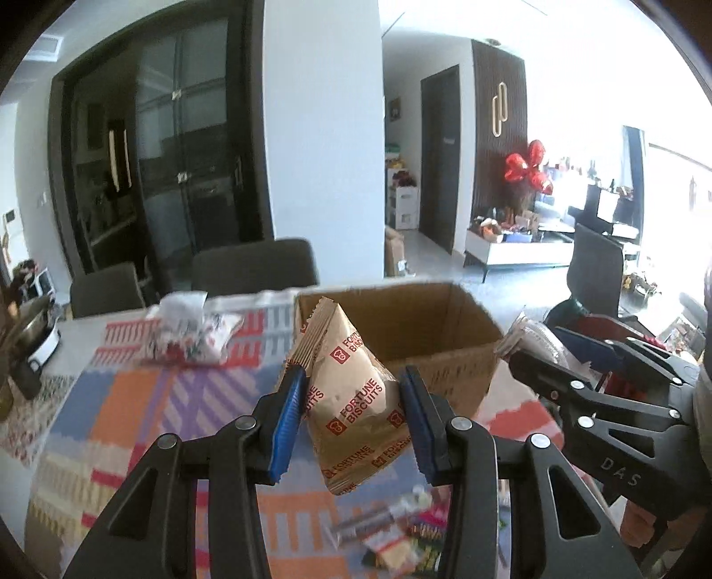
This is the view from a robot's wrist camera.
### Quick one: depth of the tissue pack at pixel column 187, row 334?
44.4 centimeters.

### how much farther is pixel column 473, row 128 compared to pixel column 131, row 326
138.2 centimeters.

### Report the depth value at the open cardboard box at pixel column 445, row 325.
42.2 centimeters.

### Tell me how far into the scene pixel column 344, row 356 sits, measured from the camera.
10.9 centimeters.

### In this photo, does pixel column 293, row 367 lie less than 23 centimeters from the point the shot was taken from? True or false?
True.

